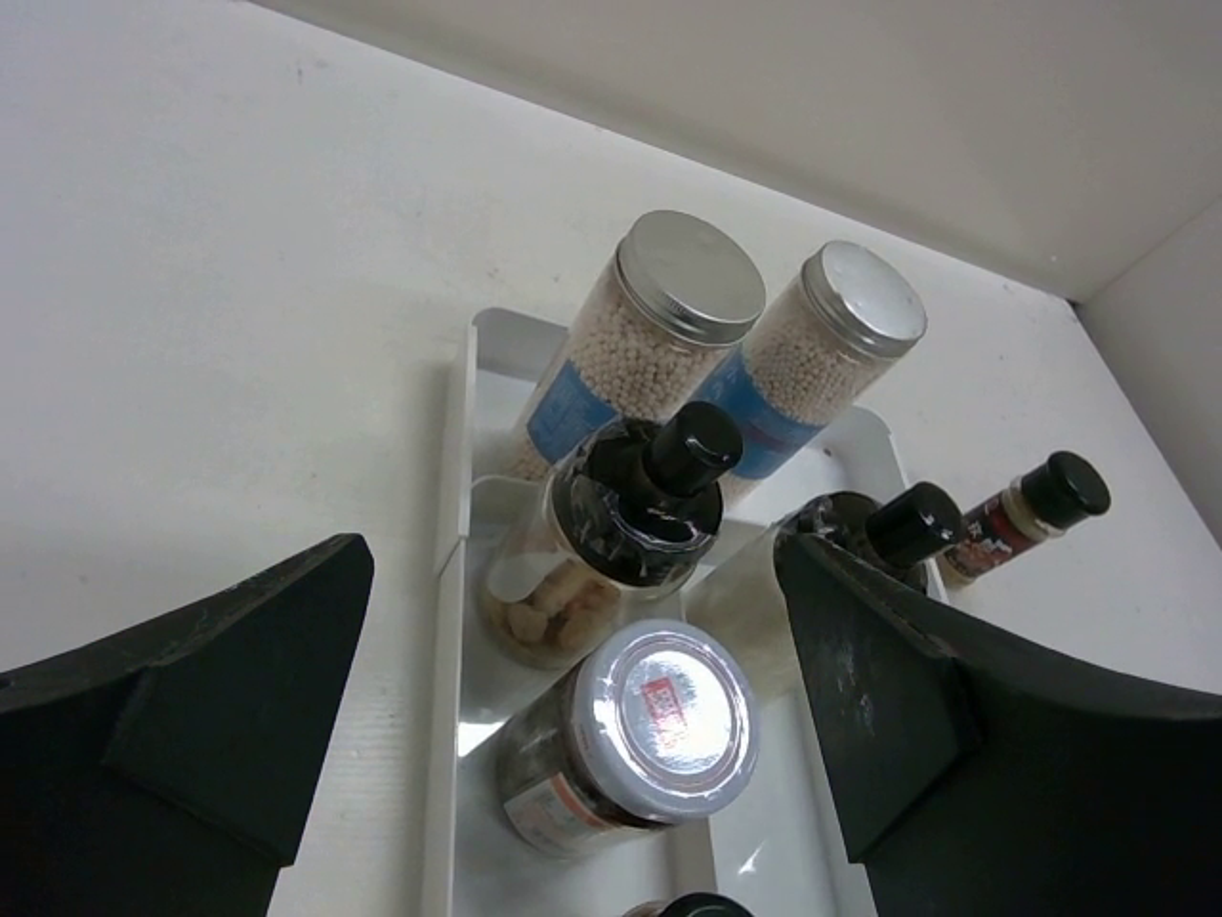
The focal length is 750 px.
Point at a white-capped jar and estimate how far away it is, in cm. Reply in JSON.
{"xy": [638, 746], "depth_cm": 21.8}
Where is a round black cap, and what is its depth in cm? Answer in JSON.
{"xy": [1066, 491], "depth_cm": 39.5}
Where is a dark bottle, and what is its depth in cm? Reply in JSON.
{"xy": [621, 524], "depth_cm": 24.2}
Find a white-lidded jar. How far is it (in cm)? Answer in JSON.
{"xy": [846, 319], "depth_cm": 30.4}
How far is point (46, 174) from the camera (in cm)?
36.0
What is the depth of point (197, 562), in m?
0.291
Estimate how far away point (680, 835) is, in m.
0.300
